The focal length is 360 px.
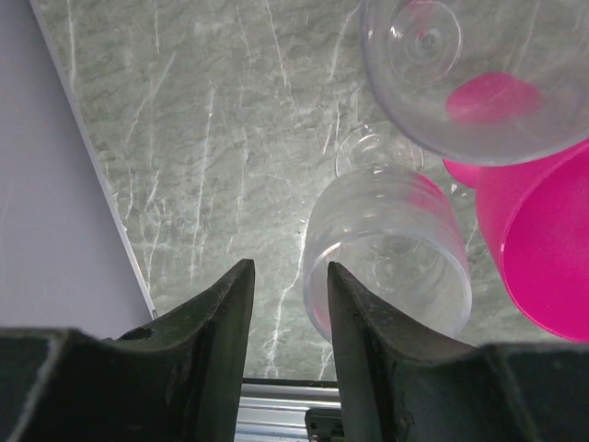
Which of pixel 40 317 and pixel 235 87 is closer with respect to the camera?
pixel 235 87

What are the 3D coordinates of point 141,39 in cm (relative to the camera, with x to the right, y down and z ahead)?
(-12.0, -14.6, 28.2)

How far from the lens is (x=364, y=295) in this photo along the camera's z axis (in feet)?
0.357

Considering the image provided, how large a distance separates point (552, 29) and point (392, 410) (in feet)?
0.884

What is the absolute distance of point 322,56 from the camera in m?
0.261

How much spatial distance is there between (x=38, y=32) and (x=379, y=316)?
0.371m

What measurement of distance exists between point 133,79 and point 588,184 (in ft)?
1.058

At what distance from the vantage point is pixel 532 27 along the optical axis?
0.751 ft

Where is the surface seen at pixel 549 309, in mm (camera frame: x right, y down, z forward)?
(100, 34, 139)

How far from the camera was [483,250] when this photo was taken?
11.66 inches

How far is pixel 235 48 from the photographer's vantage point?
271mm

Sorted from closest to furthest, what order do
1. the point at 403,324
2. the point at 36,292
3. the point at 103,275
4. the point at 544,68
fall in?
the point at 403,324, the point at 544,68, the point at 36,292, the point at 103,275

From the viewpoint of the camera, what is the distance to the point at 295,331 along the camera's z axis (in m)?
0.373

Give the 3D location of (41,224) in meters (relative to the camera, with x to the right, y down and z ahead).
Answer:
(-0.224, 0.001, 0.318)

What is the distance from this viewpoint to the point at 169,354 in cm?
6.2

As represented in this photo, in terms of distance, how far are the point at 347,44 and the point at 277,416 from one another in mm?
404

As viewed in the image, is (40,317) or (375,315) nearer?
(375,315)

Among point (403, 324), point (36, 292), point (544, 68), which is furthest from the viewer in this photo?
point (36, 292)

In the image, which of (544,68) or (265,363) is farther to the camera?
(265,363)

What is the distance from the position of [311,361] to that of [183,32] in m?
0.331

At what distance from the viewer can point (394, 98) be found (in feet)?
0.864

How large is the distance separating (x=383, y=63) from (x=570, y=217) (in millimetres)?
153

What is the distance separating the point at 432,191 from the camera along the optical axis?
0.273m
